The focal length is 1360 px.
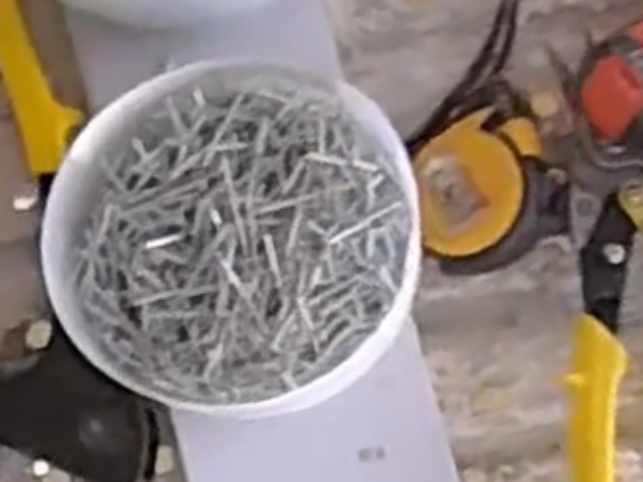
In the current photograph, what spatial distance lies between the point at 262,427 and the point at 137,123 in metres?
0.146

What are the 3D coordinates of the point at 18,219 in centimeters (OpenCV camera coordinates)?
(-14.5, -1.1, 66.2)

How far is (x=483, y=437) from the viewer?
633 millimetres

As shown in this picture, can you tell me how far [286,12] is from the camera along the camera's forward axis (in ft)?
2.041

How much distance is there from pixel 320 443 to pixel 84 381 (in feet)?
0.362

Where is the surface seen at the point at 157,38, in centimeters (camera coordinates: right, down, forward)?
(-7.6, -9.5, 64.0)

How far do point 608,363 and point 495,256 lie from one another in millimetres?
68

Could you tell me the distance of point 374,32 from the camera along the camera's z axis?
67.3cm

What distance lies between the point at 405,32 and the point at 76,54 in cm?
16.0

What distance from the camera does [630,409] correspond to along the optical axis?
0.628 m

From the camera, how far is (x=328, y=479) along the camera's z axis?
612mm

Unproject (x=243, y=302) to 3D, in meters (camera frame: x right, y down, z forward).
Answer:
(-0.033, 0.026, 0.580)

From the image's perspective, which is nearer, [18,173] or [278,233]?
[278,233]

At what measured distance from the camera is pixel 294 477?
0.611 metres

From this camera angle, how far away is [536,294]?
0.644 m

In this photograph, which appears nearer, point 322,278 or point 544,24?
point 322,278

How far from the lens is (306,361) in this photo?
0.584 metres

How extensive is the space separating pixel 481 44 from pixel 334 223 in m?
0.142

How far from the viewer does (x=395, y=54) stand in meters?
0.668

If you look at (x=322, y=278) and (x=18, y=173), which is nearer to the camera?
(x=322, y=278)

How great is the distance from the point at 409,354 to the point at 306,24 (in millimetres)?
158
